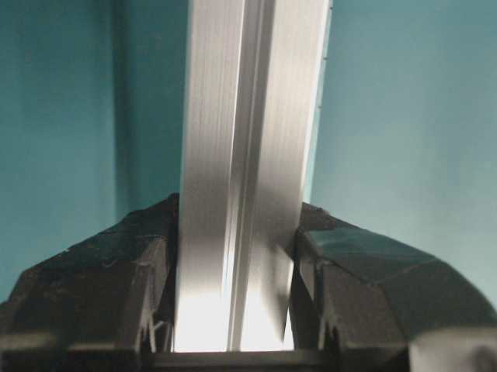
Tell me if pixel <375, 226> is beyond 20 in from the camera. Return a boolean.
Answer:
false
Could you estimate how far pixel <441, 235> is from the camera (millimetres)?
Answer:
That's 208 mm.
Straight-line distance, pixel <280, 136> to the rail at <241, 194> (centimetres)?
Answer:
I get 1.8 cm.
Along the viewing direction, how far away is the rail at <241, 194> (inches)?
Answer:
Its depth is about 4.8 in.
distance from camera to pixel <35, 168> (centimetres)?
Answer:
The depth is 19.7 cm.
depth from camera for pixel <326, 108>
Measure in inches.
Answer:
7.6 in from the camera.
